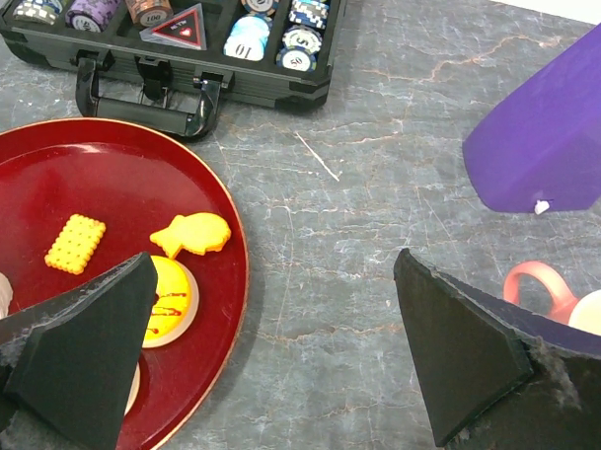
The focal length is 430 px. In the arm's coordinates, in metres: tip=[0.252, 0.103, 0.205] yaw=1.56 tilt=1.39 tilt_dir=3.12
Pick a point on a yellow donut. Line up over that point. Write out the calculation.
Yellow donut: at (178, 299)
Where the gripper would land: (265, 362)
Gap right in the image ≈ -0.064 m
Gap up in the image ≈ 0.038 m
Image right, in the arm's axes = (cos(yaw), sin(yaw)) = (cos(1.56), sin(1.56)) = (0.011, 1.000)
Image up, in the arm's axes = (-sin(yaw), cos(yaw)) = (-1.000, 0.011)
Move = gap right × image right + gap up × image up = -0.064 × (0.011, 1.000) + 0.038 × (-1.000, 0.011) = (-0.039, -0.064) m
New position = tip + move = (0.252, 0.103) + (-0.039, -0.064) = (0.213, 0.039) m
Length of the move = √((-0.039)² + (-0.064)²) = 0.075 m
Lined up before moving (within 0.02 m)? 0.075 ≥ 0.02, so no
